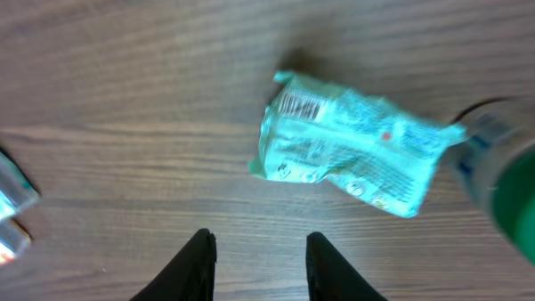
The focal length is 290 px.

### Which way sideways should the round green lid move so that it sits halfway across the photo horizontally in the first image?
left

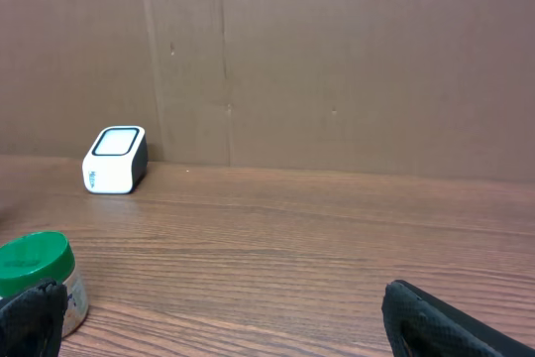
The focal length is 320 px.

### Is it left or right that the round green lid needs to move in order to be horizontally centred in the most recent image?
right

